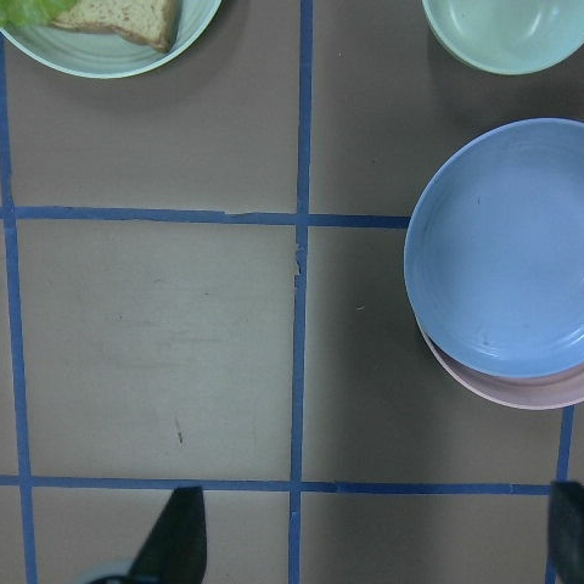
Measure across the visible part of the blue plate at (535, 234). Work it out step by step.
Real size ≈ 20.4 cm
Edges: (533, 119), (533, 376)
Size in pixels = 376 - 119 = 257 px
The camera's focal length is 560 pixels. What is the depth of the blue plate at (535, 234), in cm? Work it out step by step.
Distance from the camera = focal length × real size / size in pixels = 560 × 20.4 / 257 = 44.5 cm
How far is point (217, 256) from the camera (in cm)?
48.0
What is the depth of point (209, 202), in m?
0.47
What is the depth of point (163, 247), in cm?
47.8
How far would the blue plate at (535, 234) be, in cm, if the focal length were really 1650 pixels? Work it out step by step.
Distance from the camera = focal length × real size / size in pixels = 1650 × 20.4 / 257 = 131.0 cm
